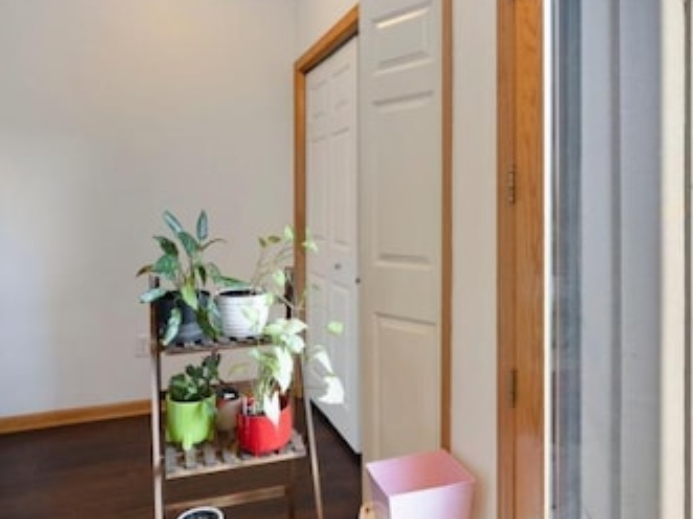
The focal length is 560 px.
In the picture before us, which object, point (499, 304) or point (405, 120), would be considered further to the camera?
point (405, 120)

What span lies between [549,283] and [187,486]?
188cm

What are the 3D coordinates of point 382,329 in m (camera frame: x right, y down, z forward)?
(0.13, 0.24, 2.05)

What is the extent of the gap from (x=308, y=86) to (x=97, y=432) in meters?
2.26

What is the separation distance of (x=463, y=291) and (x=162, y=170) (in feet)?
7.46

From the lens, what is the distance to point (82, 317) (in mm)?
3261

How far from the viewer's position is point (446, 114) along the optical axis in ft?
5.46

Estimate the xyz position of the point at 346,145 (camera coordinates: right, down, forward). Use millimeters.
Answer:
(6, -593, 2810)

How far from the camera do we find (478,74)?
59.8 inches

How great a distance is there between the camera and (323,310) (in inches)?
124

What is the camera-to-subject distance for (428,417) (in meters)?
1.86

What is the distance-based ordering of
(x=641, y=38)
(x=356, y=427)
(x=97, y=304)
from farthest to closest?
(x=97, y=304)
(x=356, y=427)
(x=641, y=38)

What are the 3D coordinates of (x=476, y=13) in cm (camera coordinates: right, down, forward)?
(37, -70, 150)

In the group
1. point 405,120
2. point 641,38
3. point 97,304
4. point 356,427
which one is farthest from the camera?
point 97,304

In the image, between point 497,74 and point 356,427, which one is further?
point 356,427

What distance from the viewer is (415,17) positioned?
175cm

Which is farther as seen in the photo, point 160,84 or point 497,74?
point 160,84

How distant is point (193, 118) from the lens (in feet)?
10.9

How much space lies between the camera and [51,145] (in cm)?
310

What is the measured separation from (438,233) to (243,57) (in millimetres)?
2190

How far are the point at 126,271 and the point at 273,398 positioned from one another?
6.50 ft

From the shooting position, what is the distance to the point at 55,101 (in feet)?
10.1

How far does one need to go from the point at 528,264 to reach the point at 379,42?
993 millimetres
